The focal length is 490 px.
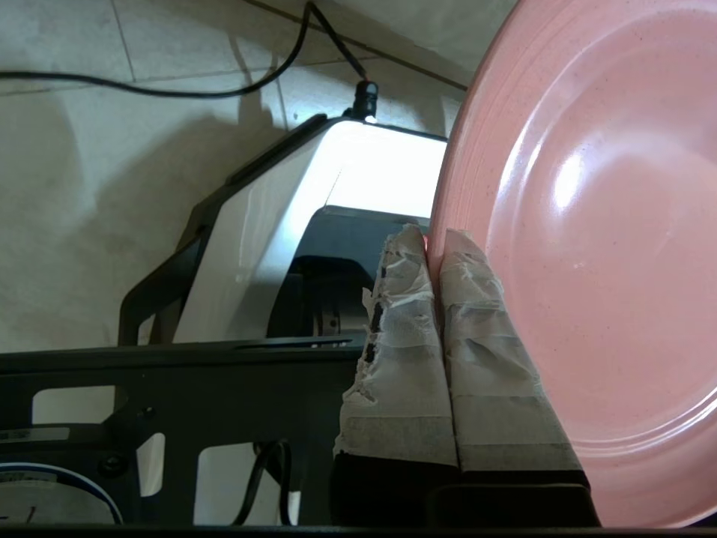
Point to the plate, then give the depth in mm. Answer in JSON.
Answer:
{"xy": [652, 246], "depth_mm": 169}

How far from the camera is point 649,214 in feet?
0.544

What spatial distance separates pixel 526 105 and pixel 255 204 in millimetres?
376

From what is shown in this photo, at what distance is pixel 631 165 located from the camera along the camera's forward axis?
0.160 metres

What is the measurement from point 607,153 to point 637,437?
0.108 meters

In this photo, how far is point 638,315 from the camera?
17.5cm

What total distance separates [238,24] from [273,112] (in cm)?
11.7

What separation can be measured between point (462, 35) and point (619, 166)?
0.346 metres

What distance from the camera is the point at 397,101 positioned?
0.765 m

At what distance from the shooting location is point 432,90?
0.782 meters

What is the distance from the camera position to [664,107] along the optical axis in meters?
0.155

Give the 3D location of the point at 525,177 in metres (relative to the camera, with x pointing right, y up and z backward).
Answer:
(0.053, 0.029, -0.151)

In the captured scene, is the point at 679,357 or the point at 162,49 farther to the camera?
the point at 162,49

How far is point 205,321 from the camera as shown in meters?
0.493

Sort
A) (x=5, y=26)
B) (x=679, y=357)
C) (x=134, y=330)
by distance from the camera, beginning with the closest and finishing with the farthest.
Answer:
(x=679, y=357) → (x=134, y=330) → (x=5, y=26)

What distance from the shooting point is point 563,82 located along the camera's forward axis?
0.142 metres

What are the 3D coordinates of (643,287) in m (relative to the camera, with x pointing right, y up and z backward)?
(0.106, -0.007, -0.173)

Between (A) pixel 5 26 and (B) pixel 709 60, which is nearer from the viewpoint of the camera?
(B) pixel 709 60
